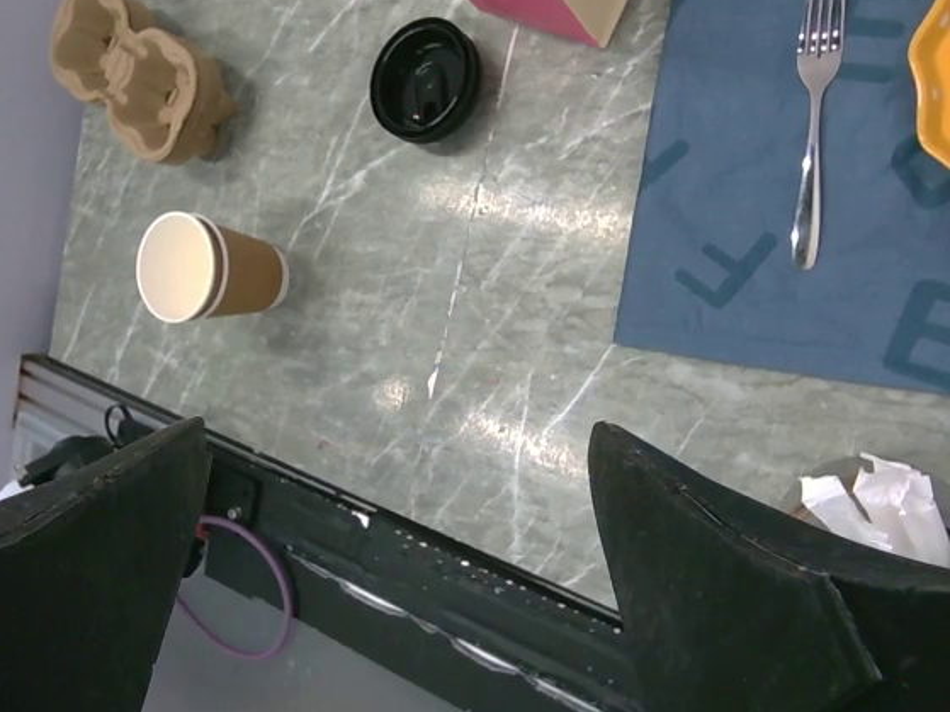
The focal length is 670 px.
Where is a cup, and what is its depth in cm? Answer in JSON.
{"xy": [199, 271], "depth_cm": 52.0}
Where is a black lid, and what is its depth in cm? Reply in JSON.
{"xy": [427, 72], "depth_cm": 51.4}
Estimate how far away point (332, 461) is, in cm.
58.8
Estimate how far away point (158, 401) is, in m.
0.70
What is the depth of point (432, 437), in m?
0.54
